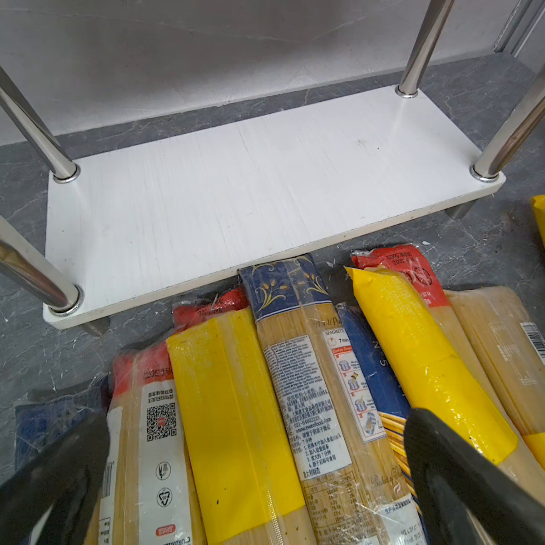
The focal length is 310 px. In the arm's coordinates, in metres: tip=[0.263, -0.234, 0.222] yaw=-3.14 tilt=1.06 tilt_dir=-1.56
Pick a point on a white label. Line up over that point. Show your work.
White label: pixel (317, 441)
Going straight down, the gripper lands at: (255, 461)
Gap right in the image ≈ 0.044 m
Gap up in the image ≈ 0.011 m
Image right, in the arm's axes = (cos(yaw), sin(yaw)) = (cos(-3.14), sin(-3.14)) = (-1.000, -0.002)
Image up, in the arm's axes = (-sin(yaw), cos(yaw)) = (0.002, -1.000)
Move = gap right · image right + gap up · image up = 0.044 · (-1.000, -0.002) + 0.011 · (0.002, -1.000) = (-0.044, -0.011) m
New position = tip + move = (0.263, -0.234) + (-0.044, -0.011) = (0.219, -0.245) m
Distance to move = √((-0.044)² + (-0.011)²) = 0.045 m
Lined up to begin with (within 0.02 m)? 0.045 ≥ 0.02, so no
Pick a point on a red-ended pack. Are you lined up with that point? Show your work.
Red-ended pack: pixel (401, 258)
Going straight down, the gripper lands at: (255, 461)
Gap right in the image ≈ 0.158 m
Gap up in the image ≈ 0.174 m
Image right, in the arm's axes = (cos(yaw), sin(yaw)) = (cos(-3.14), sin(-3.14)) = (-1.000, -0.002)
Image up, in the arm's axes = (-sin(yaw), cos(yaw)) = (0.002, -1.000)
Move = gap right · image right + gap up · image up = 0.158 · (-1.000, -0.002) + 0.174 · (0.002, -1.000) = (-0.158, -0.174) m
New position = tip + move = (0.263, -0.234) + (-0.158, -0.174) = (0.105, -0.408) m
Distance to move = √((-0.158)² + (-0.174)²) = 0.235 m
Lined up (within 0.02 m)? 0.235 ≥ 0.02, so no
